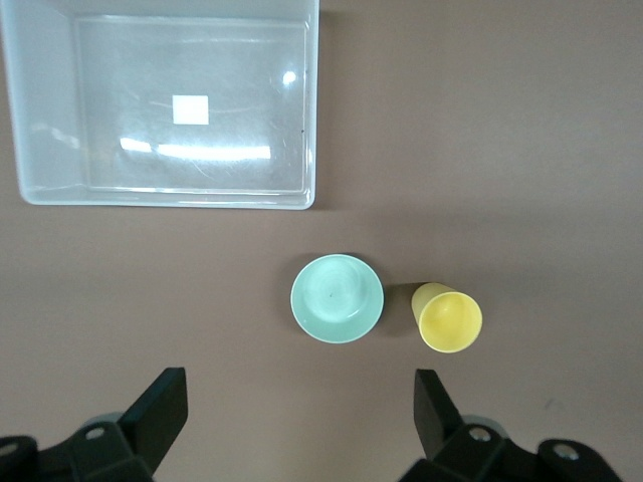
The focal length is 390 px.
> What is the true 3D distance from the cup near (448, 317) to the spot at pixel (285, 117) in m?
0.346m.
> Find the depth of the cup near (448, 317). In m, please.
0.532m.
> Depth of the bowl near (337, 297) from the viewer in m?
0.550m.
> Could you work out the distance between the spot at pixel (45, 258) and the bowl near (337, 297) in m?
0.407m.
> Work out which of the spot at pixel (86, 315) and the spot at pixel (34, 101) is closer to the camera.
The spot at pixel (34, 101).
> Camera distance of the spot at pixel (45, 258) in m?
0.533m.
